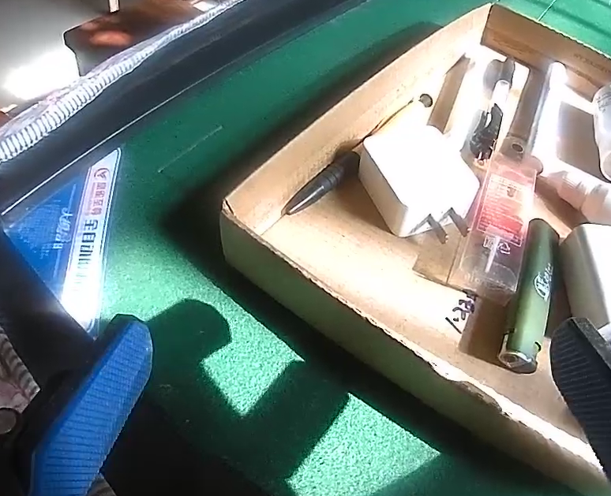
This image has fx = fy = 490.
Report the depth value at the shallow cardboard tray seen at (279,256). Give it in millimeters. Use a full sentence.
The camera depth at the shallow cardboard tray seen at (279,256) is 178 millimetres.
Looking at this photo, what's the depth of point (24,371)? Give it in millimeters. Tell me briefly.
The camera is separated from point (24,371) by 162 millimetres.
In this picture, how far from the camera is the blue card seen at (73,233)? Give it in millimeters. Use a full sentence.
By my estimate, the blue card seen at (73,233) is 221 millimetres from the camera.
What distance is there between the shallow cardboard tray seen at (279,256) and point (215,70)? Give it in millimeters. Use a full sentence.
Measured point to point, the shallow cardboard tray seen at (279,256) and point (215,70) are 177 millimetres apart.
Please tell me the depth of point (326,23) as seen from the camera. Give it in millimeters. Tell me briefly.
The camera's distance to point (326,23) comes out to 355 millimetres.
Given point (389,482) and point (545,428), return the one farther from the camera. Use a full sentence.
Between point (545,428) and point (389,482), the one that lies farther from the camera is point (389,482).
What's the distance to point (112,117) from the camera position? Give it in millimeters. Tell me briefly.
In camera coordinates, point (112,117) has a depth of 264 millimetres.
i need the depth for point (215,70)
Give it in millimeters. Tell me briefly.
The range from the camera to point (215,70) is 299 millimetres.
